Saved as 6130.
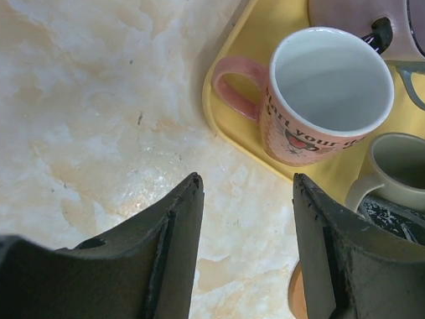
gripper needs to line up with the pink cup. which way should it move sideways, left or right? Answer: right
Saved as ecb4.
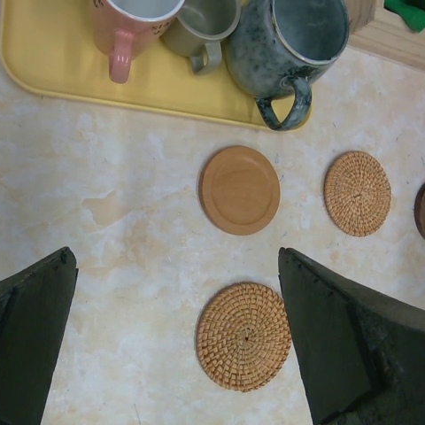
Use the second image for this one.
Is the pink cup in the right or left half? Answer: left
